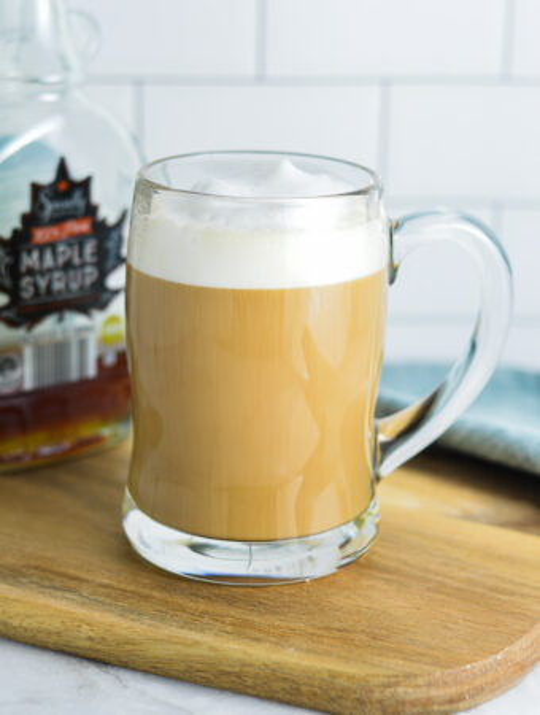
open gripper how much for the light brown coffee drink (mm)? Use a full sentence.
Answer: The light brown coffee drink has a width of 81 mm.
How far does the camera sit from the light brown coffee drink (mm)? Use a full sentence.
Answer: The picture puts the light brown coffee drink at a depth of 500 mm.
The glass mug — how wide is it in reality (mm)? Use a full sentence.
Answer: The real width of the glass mug is roughly 131 mm.
